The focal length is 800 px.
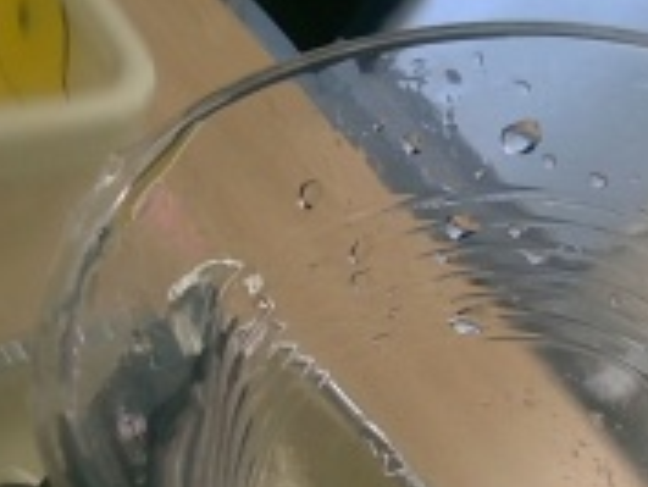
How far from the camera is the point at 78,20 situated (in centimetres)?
22.9

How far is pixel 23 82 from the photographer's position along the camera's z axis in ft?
0.813

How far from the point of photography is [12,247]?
21.1cm

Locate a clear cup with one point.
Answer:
[492, 353]

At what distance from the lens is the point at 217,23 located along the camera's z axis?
55.9 cm

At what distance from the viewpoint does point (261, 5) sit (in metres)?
1.713
